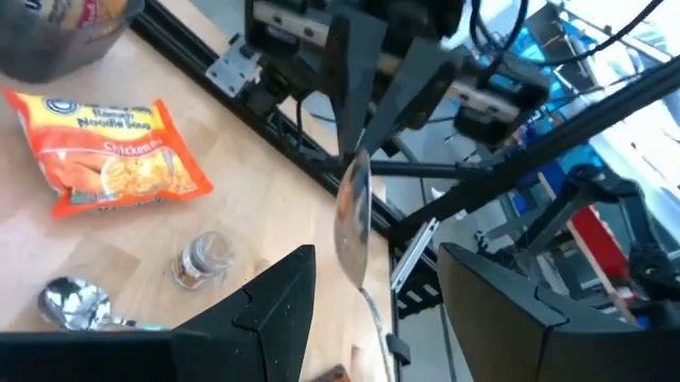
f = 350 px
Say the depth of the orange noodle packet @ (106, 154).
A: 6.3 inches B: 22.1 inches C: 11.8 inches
C
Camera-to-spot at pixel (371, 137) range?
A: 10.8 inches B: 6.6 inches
B
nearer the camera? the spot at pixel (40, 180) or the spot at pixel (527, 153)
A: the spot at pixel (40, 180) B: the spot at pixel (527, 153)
A
